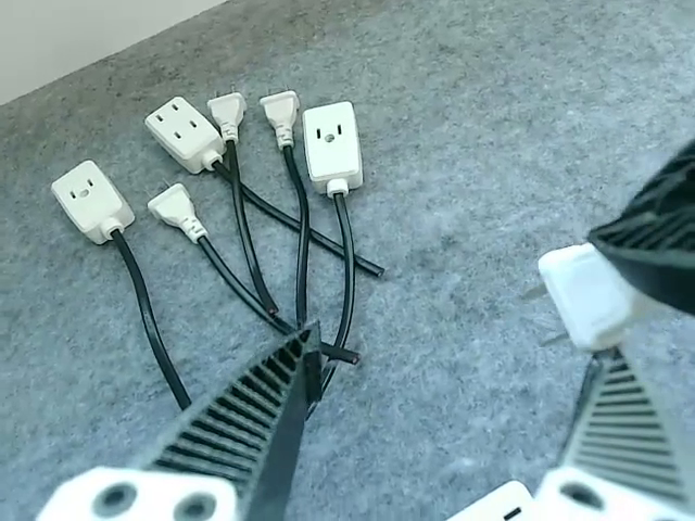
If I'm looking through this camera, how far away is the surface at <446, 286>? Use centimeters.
24.2 cm

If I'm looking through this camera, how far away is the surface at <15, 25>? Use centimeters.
35.4 cm

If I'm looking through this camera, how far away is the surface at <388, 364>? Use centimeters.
22.6 cm

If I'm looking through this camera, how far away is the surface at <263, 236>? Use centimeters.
27.7 cm

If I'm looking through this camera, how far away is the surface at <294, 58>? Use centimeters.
36.0 cm

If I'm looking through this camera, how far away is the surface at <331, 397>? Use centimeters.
22.2 cm

